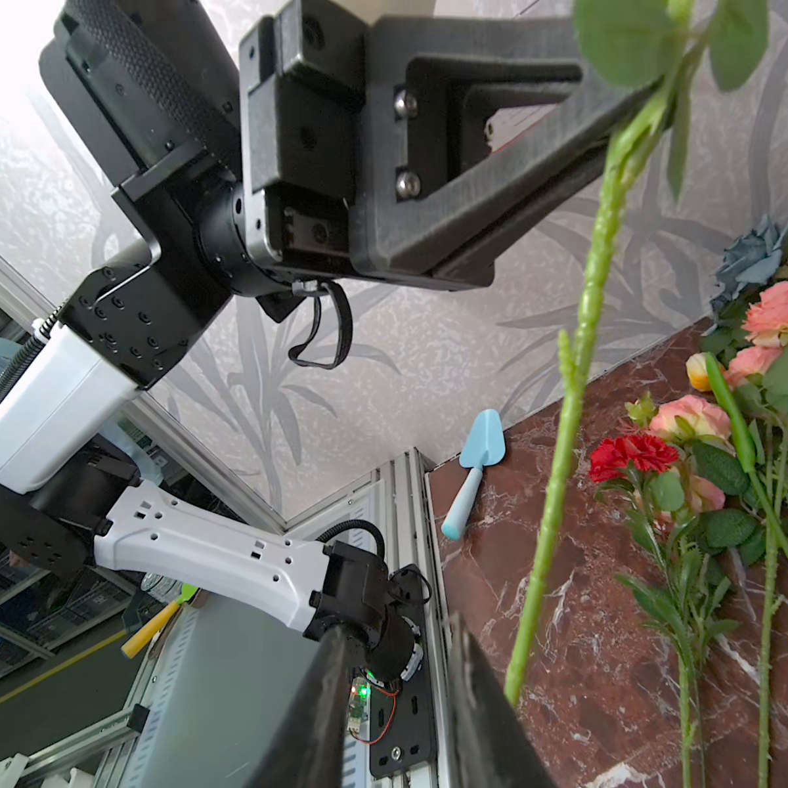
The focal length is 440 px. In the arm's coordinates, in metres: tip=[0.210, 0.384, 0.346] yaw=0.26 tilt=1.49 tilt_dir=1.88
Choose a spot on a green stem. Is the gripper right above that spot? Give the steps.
Green stem: pixel (634, 140)
Spot straight below the gripper: below the image
Offset right in the image ≈ 0.093 m
Offset up in the image ≈ 0.060 m
Image right, in the arm's axes = (cos(yaw), sin(yaw)) = (cos(0.26), sin(0.26)) = (0.966, 0.257)
Image up, in the arm's axes = (-sin(yaw), cos(yaw)) = (-0.257, 0.966)
Move = offset right × image right + offset up × image up = 0.093 × (0.966, 0.257) + 0.060 × (-0.257, 0.966) = (0.074, 0.082) m
Target = tip + move = (0.210, 0.384) + (0.074, 0.082) = (0.284, 0.466) m
Distance to move = √(0.074² + 0.082²) = 0.110 m
Lined up (within 0.02 m)? 0.110 ≥ 0.02, so no
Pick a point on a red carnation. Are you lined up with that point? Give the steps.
Red carnation: pixel (642, 450)
Spot straight below the gripper: below the image
Offset right in the image ≈ 0.097 m
Offset up in the image ≈ 0.253 m
Image right, in the arm's axes = (cos(yaw), sin(yaw)) = (cos(0.26), sin(0.26)) = (0.966, 0.257)
Image up, in the arm's axes = (-sin(yaw), cos(yaw)) = (-0.257, 0.966)
Move = offset right × image right + offset up × image up = 0.097 × (0.966, 0.257) + 0.253 × (-0.257, 0.966) = (0.029, 0.269) m
Target = tip + move = (0.210, 0.384) + (0.029, 0.269) = (0.239, 0.653) m
Distance to move = √(0.029² + 0.269²) = 0.271 m
Lined up (within 0.02 m)? 0.271 ≥ 0.02, so no
